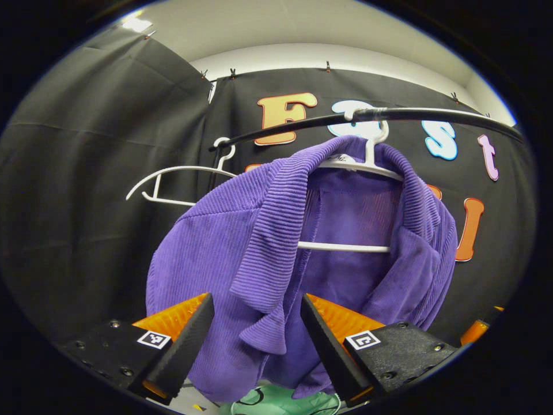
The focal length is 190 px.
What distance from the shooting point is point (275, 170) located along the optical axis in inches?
6.38

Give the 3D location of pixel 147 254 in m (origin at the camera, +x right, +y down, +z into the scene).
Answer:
(-0.523, 0.218, 0.597)

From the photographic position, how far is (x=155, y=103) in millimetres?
521

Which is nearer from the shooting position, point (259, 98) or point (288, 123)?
point (288, 123)

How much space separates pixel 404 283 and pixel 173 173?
0.835 metres

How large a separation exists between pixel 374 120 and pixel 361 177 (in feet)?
0.265

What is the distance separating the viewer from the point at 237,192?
16.6 centimetres

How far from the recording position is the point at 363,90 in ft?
1.927

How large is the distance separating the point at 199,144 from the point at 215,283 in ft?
2.752

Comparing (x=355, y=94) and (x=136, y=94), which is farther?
(x=355, y=94)

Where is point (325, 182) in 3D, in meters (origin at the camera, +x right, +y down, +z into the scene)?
(0.052, -0.030, 0.189)

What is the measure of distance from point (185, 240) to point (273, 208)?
0.091 meters

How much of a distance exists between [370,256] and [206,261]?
7.00 inches

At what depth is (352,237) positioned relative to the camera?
0.192 m

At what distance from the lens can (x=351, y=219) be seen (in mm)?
193

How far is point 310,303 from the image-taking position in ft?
0.417

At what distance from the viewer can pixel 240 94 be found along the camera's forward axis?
2.467 feet

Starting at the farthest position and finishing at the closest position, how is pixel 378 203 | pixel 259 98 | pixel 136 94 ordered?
pixel 259 98
pixel 136 94
pixel 378 203

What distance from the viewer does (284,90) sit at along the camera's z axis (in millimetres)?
688

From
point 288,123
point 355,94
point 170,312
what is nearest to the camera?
point 170,312

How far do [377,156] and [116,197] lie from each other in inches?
28.36

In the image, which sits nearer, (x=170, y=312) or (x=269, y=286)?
(x=170, y=312)

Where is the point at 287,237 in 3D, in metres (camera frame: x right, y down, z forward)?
(0.009, 0.027, 0.143)
